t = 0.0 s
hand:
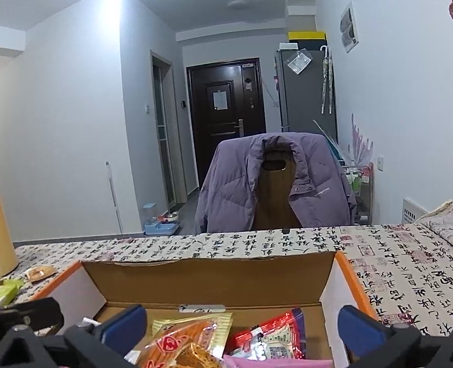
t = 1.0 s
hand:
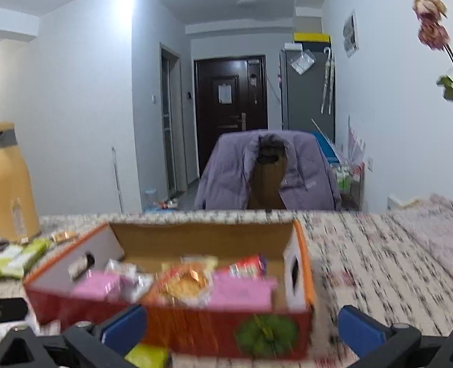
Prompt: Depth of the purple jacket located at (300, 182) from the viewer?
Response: 1.22 meters.

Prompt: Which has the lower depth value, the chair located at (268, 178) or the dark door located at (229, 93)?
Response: The chair.

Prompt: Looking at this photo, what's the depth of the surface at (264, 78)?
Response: 4.65 meters.

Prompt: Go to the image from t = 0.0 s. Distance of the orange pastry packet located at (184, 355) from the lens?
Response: 0.19 meters.

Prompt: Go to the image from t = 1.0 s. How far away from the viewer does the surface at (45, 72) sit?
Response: 2.77 meters.

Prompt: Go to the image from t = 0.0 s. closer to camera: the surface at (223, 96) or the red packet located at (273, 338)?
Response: The red packet located at (273, 338).

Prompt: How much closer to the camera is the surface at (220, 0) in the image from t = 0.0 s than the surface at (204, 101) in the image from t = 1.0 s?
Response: 1.52 meters.

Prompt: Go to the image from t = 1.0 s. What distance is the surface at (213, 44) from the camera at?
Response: 4.56 meters.

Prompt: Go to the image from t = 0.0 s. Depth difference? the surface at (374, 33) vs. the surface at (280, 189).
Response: 0.34 meters.

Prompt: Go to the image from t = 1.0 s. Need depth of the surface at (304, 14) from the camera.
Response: 3.30 meters.

